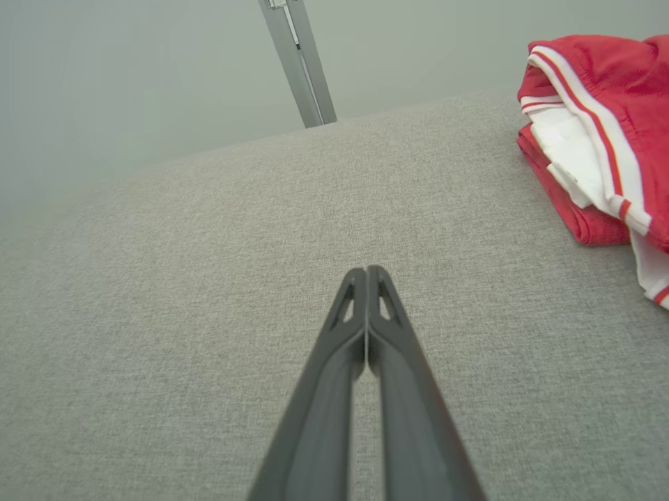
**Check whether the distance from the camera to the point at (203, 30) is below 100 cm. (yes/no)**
Yes

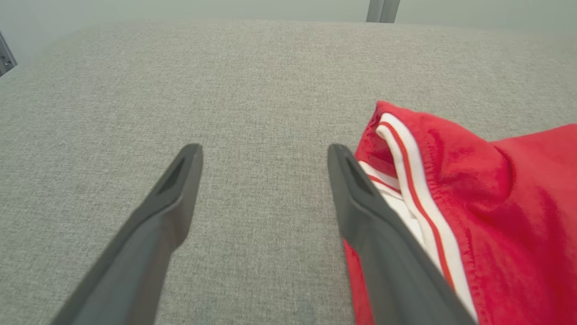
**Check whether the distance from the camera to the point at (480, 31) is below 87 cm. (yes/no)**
Yes

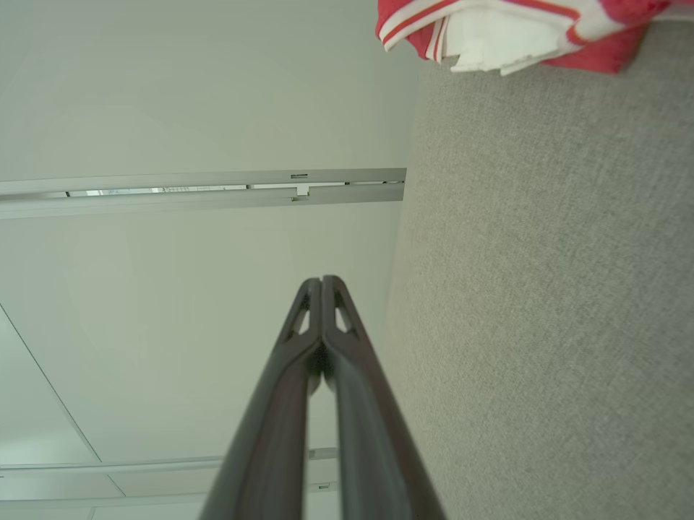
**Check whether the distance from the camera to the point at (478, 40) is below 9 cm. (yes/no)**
No

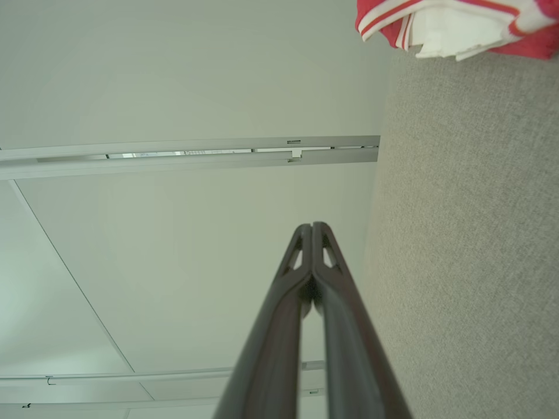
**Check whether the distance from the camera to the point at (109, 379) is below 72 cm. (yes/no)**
No

